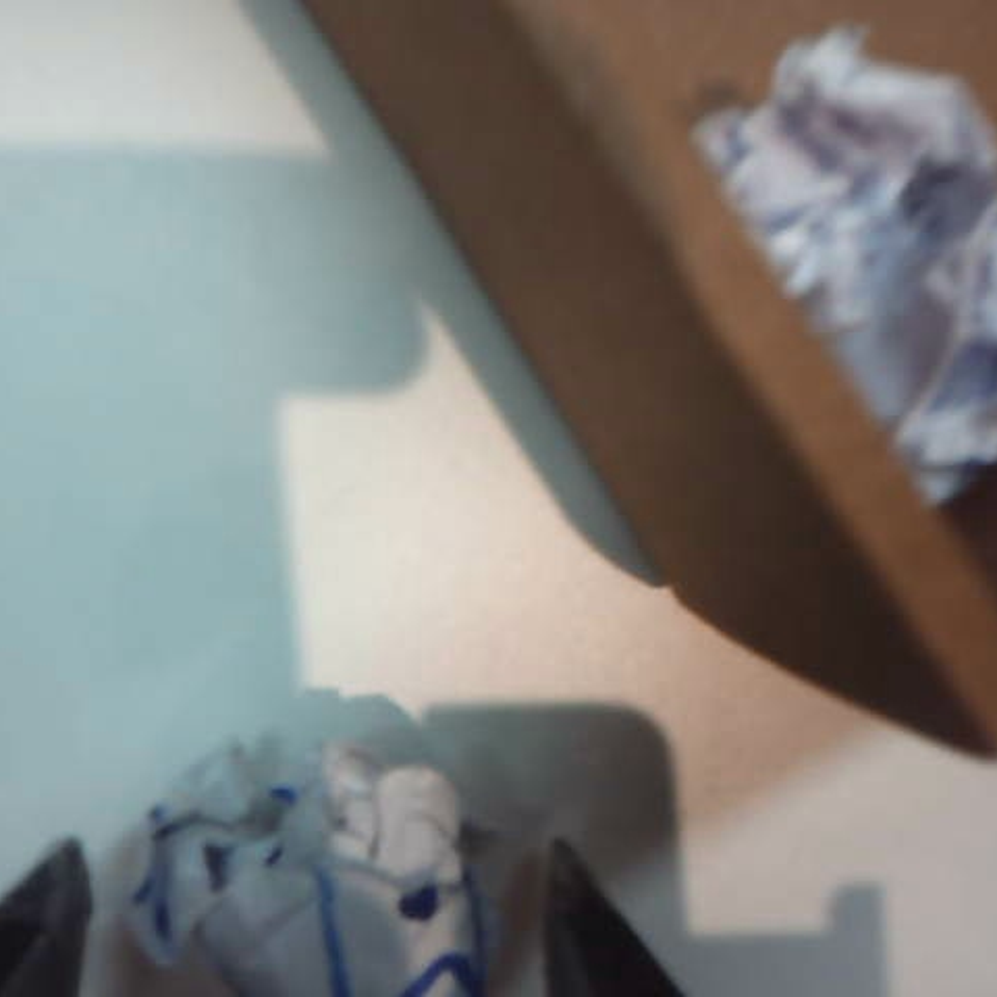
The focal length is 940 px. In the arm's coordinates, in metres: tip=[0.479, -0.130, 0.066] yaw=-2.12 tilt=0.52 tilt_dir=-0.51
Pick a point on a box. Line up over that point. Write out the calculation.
Box: pixel (539, 115)
Spot straight below the gripper: (313, 878)
Error right in the picture: about 0.017 m
Error up in the picture: about 0.063 m
Picture right, in the arm's axes = (cos(yaw), sin(yaw)) = (cos(-2.12), sin(-2.12)) = (-0.522, -0.853)
Picture up, in the arm's axes = (-sin(yaw), cos(yaw)) = (0.853, -0.522)
Move = error right * picture right + error up * picture up = 0.017 * (-0.522, -0.853) + 0.063 * (0.853, -0.522) = (0.045, -0.047) m
Target = tip + move = (0.479, -0.130) + (0.045, -0.047) = (0.524, -0.177) m
Length of the move = sqrt(0.045^2 + (-0.047)^2) = 0.065 m
Lined up already (within 0.02 m)? 0.065 >= 0.02, so no
